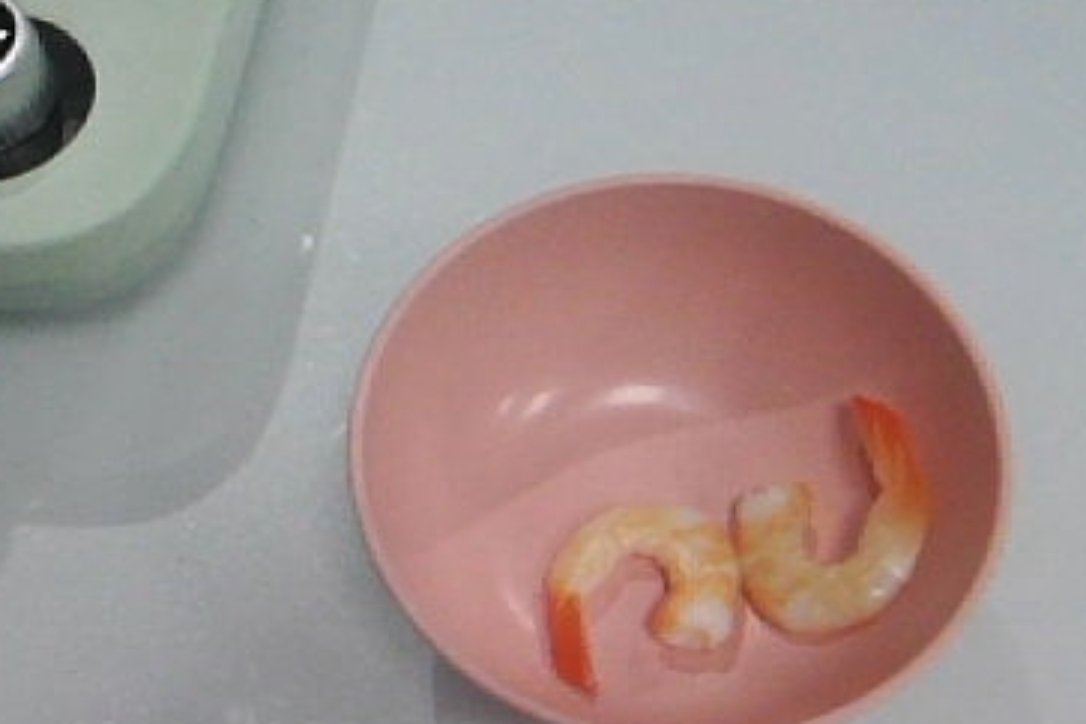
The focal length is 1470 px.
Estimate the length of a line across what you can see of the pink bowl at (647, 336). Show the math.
Actual size ~ 13.4 cm
Edge pixels: (351, 465), (1003, 465)
Size in the image = 1003 - 351 = 652 px
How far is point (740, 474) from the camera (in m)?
0.358
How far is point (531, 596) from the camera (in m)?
0.347
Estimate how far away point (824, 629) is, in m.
0.330
